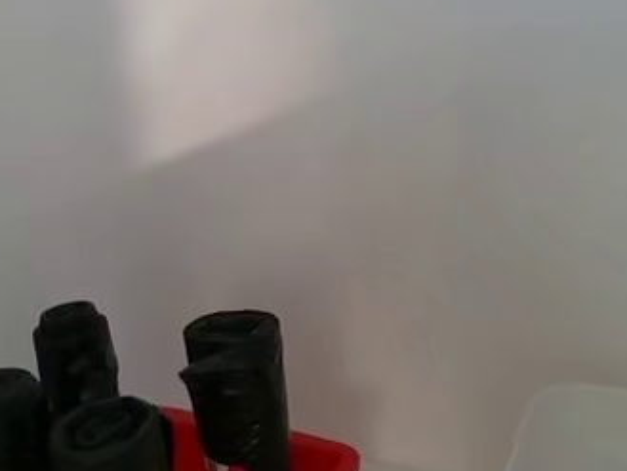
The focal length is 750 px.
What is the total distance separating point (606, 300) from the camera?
445mm

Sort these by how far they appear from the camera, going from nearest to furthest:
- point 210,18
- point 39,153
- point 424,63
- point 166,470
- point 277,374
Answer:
point 166,470, point 277,374, point 424,63, point 210,18, point 39,153

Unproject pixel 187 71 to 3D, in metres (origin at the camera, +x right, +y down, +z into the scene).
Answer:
(-0.084, -0.108, 0.497)

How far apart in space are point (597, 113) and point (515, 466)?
0.621 feet

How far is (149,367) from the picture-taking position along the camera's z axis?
1.924ft

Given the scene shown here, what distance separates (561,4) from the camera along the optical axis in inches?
16.12

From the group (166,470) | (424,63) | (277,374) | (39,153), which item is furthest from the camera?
(39,153)

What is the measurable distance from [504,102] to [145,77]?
0.23 metres

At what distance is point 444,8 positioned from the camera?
0.43 metres

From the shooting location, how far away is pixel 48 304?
605 mm

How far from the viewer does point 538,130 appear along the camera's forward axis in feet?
1.42

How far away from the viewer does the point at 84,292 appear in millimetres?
587

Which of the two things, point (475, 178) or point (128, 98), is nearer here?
point (475, 178)

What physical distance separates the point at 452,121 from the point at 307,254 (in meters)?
0.13

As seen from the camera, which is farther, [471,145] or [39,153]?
[39,153]

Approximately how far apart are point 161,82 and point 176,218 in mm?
95

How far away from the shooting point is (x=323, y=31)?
45.8cm

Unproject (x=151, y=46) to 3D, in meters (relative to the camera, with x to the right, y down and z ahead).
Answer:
(-0.109, -0.126, 0.501)

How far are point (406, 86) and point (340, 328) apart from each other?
166 millimetres

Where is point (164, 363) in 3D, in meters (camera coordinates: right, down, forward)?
(-0.118, 0.101, 0.579)

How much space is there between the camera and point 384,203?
18.75 inches

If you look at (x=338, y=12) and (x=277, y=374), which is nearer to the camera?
(x=277, y=374)
